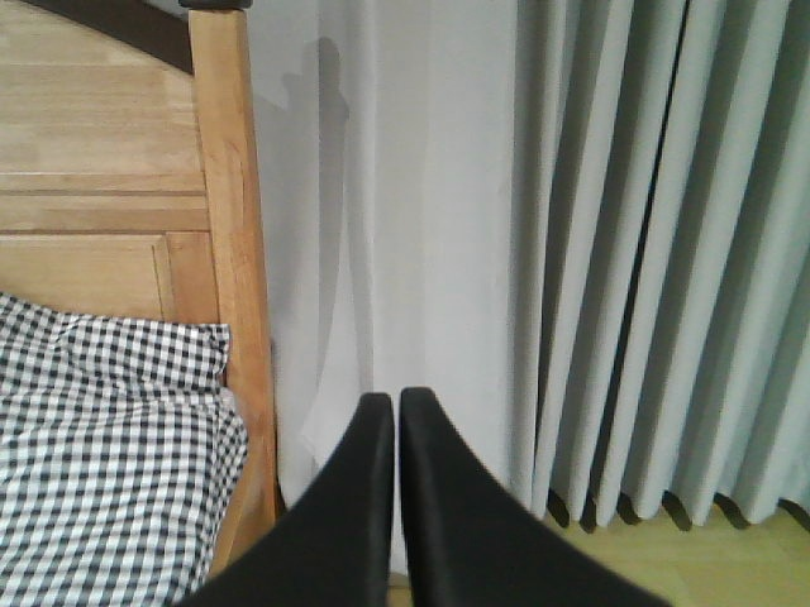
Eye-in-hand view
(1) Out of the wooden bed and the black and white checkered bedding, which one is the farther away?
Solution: the wooden bed
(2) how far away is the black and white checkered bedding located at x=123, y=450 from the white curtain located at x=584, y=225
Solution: 78.1 cm
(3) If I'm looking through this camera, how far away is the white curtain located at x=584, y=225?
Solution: 107.6 cm
